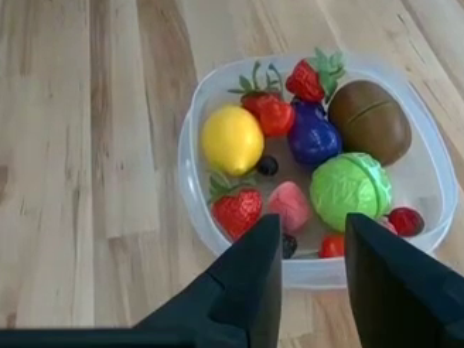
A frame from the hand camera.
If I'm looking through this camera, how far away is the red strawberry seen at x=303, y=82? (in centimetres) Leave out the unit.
33.0
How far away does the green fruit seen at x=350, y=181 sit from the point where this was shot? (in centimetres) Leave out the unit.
29.0
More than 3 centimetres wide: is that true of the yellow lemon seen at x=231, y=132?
Yes.
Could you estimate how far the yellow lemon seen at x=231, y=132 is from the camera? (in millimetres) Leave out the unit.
307
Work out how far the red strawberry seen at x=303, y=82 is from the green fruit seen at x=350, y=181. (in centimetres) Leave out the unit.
8.4
